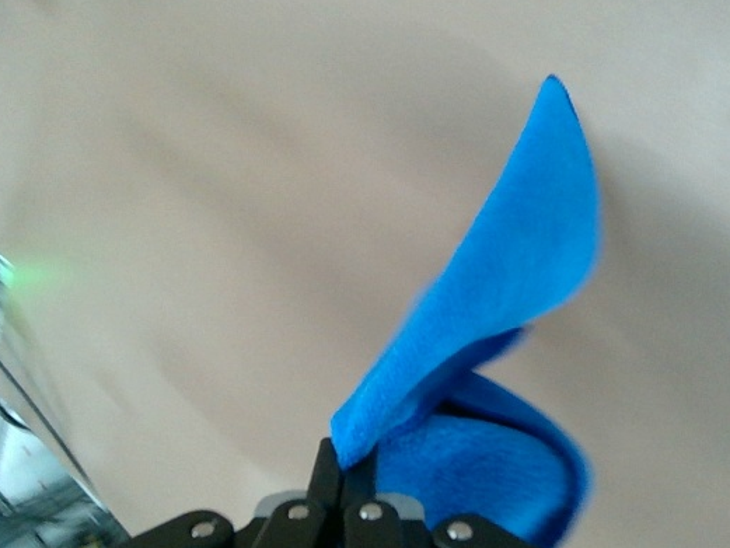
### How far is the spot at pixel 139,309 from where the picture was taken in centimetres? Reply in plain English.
72.6 cm from the camera.

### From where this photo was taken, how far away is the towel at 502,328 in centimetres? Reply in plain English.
Estimated at 20.9 cm.

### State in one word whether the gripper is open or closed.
Closed

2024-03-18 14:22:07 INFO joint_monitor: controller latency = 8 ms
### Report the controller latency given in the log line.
8 ms

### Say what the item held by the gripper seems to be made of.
It seems to be made of soft fabric, such as felt or microfiber.

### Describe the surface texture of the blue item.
It has a soft, slightly fuzzy surface with no printed pattern.

